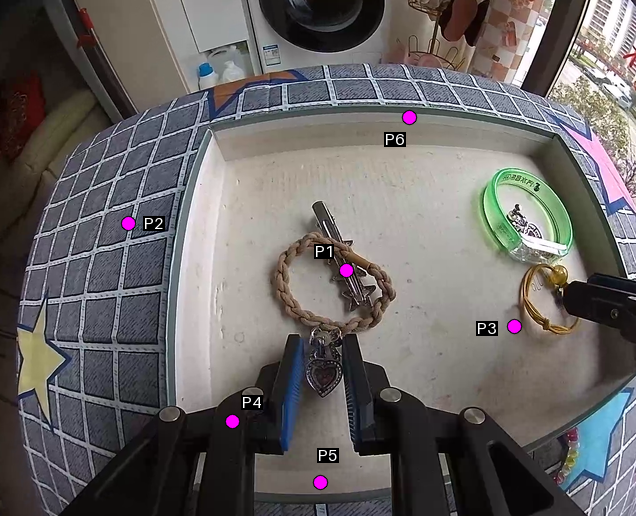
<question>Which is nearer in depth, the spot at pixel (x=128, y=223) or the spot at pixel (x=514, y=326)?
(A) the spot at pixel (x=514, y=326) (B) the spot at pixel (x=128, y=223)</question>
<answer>A</answer>
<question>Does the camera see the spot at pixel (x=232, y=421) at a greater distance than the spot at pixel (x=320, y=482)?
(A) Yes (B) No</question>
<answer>B</answer>
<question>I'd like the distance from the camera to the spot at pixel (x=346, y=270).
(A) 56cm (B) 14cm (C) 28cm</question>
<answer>B</answer>
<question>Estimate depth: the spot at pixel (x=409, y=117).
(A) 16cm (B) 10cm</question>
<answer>A</answer>
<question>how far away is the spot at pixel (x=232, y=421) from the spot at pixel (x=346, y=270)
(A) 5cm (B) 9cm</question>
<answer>B</answer>
